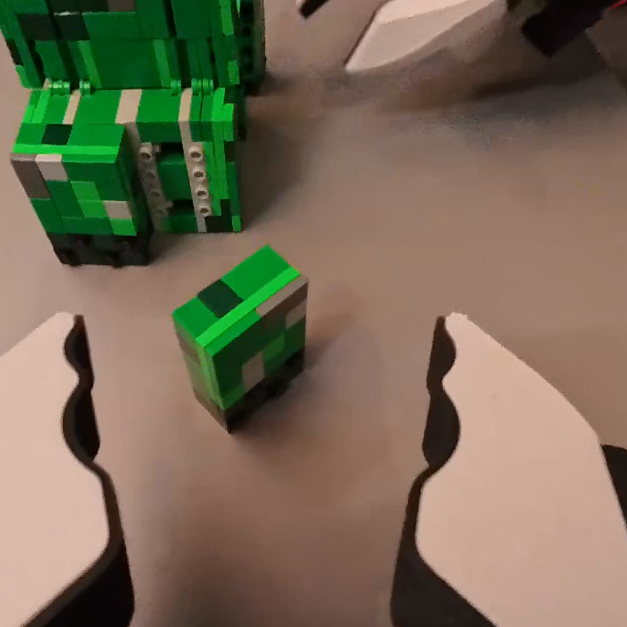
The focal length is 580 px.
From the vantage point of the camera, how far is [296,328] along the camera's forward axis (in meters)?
0.16

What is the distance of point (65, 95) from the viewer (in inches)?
7.16

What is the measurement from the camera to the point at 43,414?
8.8cm

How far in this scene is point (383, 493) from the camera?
16.9cm

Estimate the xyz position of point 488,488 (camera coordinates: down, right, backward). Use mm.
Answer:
(25, 24, -82)

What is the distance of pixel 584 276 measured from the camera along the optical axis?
216 mm

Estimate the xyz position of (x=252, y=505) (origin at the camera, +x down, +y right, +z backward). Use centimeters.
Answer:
(5.7, -1.9, -16.4)

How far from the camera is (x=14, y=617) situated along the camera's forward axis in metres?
0.06

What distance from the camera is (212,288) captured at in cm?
14.7

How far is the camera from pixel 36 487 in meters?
0.07

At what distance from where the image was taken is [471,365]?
0.359 ft
